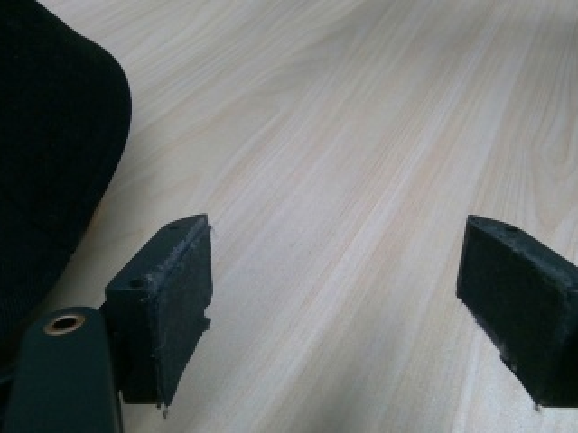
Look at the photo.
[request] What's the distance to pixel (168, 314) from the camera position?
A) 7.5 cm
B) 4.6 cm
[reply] A
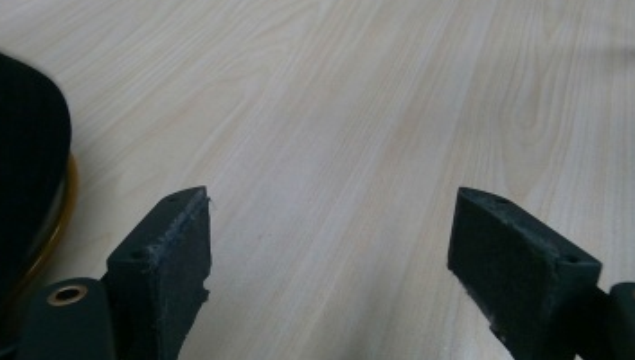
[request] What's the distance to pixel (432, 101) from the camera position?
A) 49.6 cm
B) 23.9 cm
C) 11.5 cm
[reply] B
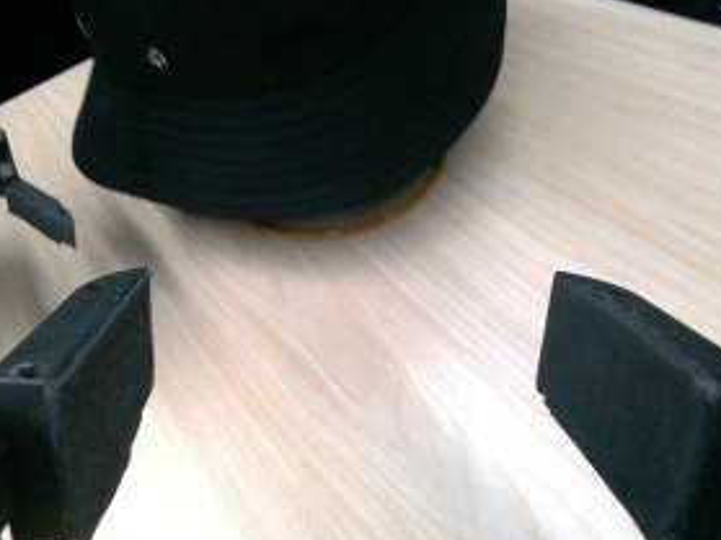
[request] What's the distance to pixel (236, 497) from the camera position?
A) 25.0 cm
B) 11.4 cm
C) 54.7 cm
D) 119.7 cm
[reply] A
